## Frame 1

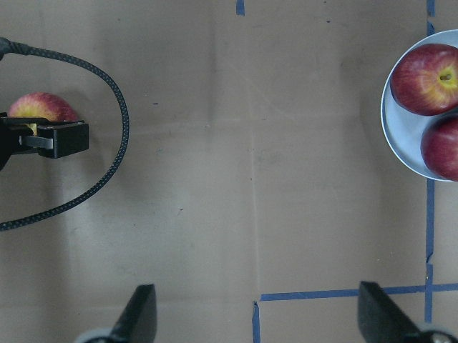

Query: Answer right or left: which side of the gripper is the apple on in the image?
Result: Right
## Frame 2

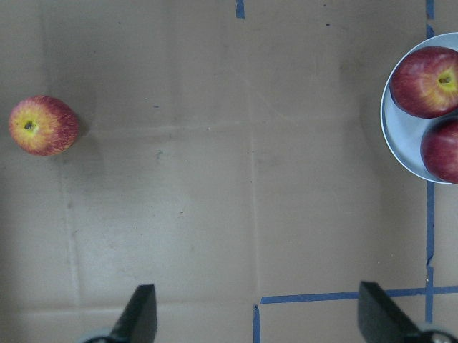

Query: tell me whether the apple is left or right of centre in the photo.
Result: Left
